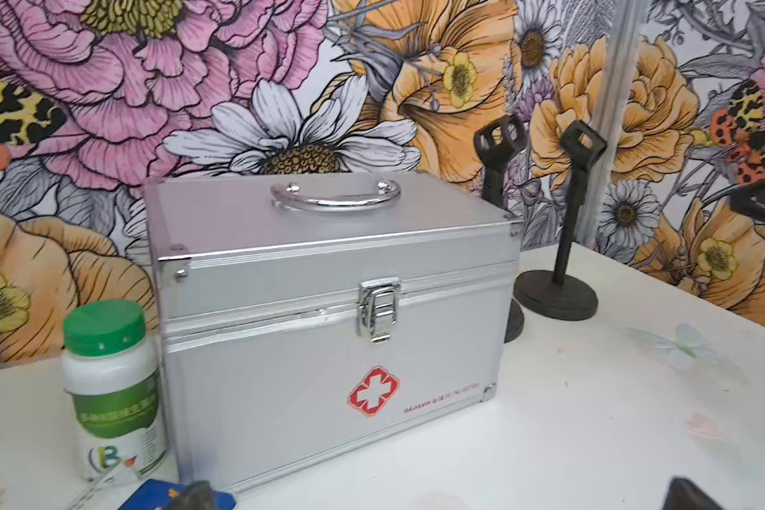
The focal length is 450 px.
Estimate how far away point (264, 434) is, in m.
0.29
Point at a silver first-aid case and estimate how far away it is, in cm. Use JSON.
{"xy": [335, 285], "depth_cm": 28.1}
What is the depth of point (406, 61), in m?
0.56
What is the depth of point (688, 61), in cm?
74.1
